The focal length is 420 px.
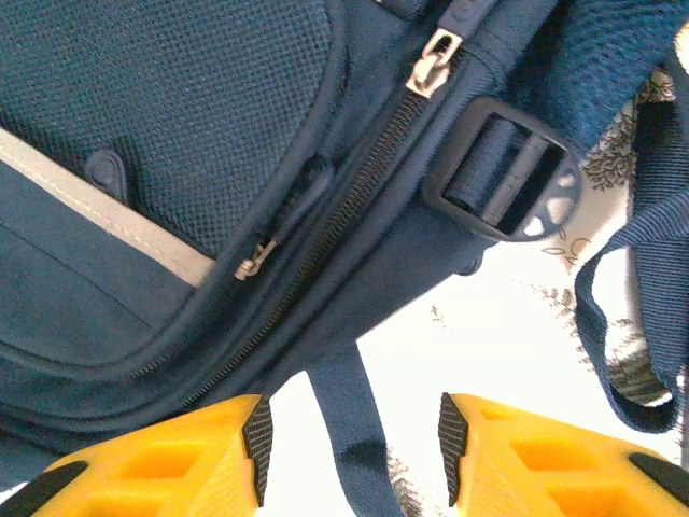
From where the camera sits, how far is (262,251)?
12.8 centimetres

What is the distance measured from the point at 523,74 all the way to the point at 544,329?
0.283 feet

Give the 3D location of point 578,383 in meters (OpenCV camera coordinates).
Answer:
(0.082, 0.045, 0.149)

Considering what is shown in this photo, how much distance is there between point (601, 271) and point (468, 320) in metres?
0.048

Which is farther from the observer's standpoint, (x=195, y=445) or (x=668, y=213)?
(x=668, y=213)

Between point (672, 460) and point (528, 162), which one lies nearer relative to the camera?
point (528, 162)

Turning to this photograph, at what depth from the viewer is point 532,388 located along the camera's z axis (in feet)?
0.499

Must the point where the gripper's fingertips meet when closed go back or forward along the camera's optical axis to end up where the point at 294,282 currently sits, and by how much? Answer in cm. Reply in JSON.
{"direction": "forward", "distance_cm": 4.0}

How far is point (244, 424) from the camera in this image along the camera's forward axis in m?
0.075

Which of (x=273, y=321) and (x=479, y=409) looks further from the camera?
(x=273, y=321)

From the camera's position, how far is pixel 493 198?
11.3cm

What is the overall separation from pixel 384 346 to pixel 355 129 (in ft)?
0.270

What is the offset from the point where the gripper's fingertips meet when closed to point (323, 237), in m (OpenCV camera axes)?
(-0.009, -0.041, 0.035)

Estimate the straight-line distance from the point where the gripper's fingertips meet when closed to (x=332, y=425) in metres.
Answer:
0.078

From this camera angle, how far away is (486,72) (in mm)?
112

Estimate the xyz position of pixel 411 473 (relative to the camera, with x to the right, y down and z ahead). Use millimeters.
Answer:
(25, 83, 162)

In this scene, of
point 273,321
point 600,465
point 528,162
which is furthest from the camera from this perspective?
point 273,321

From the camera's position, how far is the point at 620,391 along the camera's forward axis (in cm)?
14.6

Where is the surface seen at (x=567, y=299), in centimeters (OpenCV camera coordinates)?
(7.8, 1.4, 14.8)

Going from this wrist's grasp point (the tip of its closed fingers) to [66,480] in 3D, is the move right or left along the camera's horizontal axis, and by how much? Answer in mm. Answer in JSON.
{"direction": "left", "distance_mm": 42}

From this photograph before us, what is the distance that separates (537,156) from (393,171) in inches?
1.52

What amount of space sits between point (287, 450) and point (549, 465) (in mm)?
124

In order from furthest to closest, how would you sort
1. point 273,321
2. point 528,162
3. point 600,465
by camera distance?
point 273,321 → point 528,162 → point 600,465

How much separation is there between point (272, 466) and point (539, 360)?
11.5 centimetres

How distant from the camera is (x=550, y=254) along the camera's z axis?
0.149 m

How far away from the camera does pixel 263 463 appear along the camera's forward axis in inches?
3.43

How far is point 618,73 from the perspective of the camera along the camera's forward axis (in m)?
0.106
